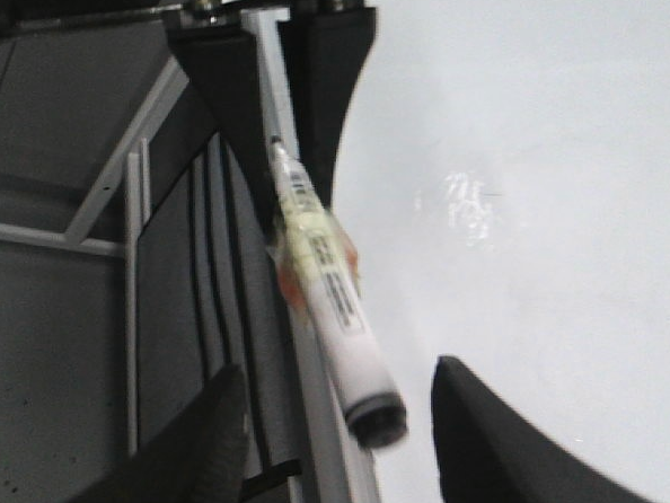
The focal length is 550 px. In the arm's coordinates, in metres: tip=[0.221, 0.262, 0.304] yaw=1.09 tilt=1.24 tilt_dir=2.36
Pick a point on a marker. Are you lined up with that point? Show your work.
Marker: pixel (370, 403)
Going straight down, the gripper lands at: (347, 400)
Error right in the picture ≈ 0.000 m
Error up in the picture ≈ -0.004 m
Picture right, in the arm's axes = (cos(yaw), sin(yaw)) = (cos(1.09), sin(1.09)) = (0.462, 0.887)
Picture up, in the arm's axes = (-sin(yaw), cos(yaw)) = (-0.887, 0.462)
Move = error right × picture right + error up × picture up = 0.000 × (0.462, 0.887) + (-0.004) × (-0.887, 0.462) = (0.004, -0.002) m
Goal = tip + move = (0.221, 0.262) + (0.004, -0.002) = (0.225, 0.260) m
Length of the move = √(0.004² + (-0.002)²) = 0.004 m
Lined up (within 0.02 m)? 0.004 < 0.02, so yes
